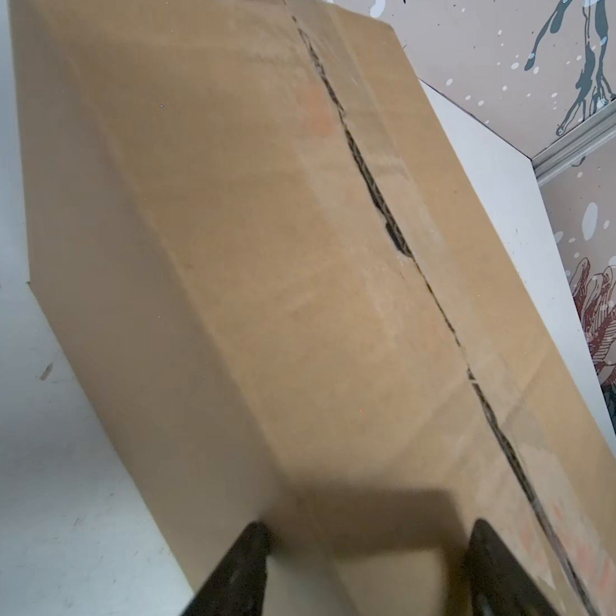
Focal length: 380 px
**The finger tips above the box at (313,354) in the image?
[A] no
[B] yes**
A

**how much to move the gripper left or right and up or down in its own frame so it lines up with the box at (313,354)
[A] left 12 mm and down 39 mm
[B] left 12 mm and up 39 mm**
B

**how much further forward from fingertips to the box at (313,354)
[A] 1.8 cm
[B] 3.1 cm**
A

